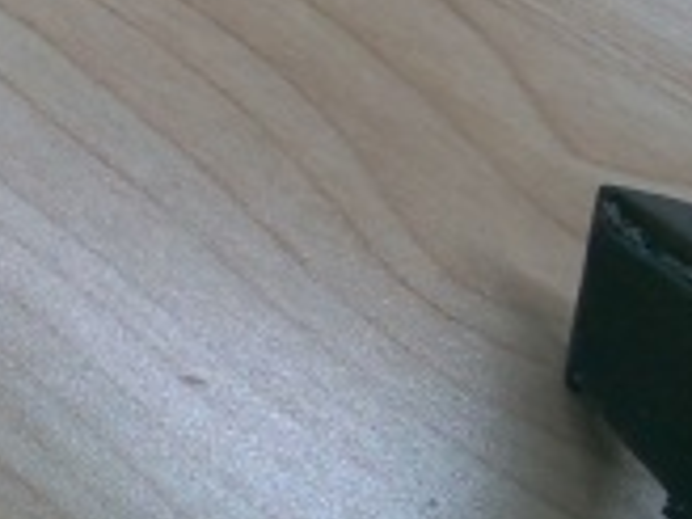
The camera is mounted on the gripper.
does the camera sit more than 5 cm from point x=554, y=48 Yes.
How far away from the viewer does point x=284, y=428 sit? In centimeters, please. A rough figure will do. 10 cm.
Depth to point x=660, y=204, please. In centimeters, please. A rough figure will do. 9 cm.
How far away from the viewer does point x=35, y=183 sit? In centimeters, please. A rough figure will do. 11 cm.
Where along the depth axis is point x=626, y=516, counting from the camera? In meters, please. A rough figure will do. 0.11 m.
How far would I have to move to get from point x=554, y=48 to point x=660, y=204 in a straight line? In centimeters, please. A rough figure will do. 5 cm.
